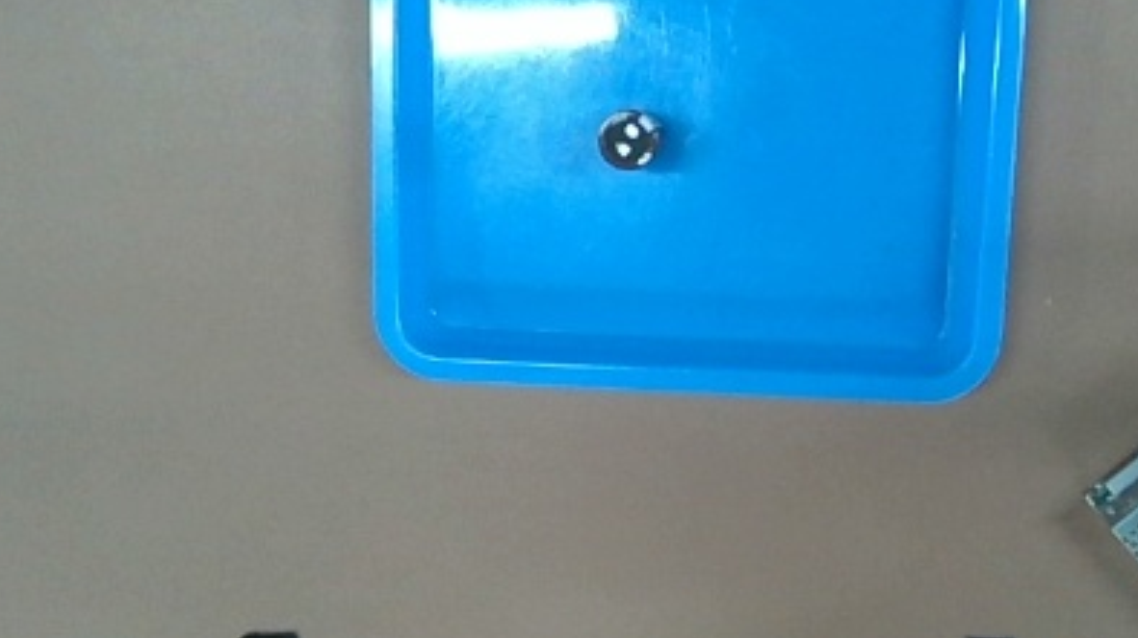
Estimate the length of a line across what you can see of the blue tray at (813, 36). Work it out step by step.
Actual span ≈ 33.2 cm
Edge pixels: (374, 128), (1015, 145)
Span in pixels = √((1015 − 374)² + (145 − 128)²) = 641 px
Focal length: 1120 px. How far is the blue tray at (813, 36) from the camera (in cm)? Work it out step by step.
Distance from the camera = focal length × actual span ÷ span in pixels = 1120 × 33.2 ÷ 641 = 58.0 cm
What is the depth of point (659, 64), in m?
0.600
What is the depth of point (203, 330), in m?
0.633
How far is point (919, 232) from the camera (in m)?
0.608
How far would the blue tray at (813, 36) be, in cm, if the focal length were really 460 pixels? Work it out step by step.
Distance from the camera = focal length × actual span ÷ span in pixels = 460 × 33.2 ÷ 641 = 23.8 cm
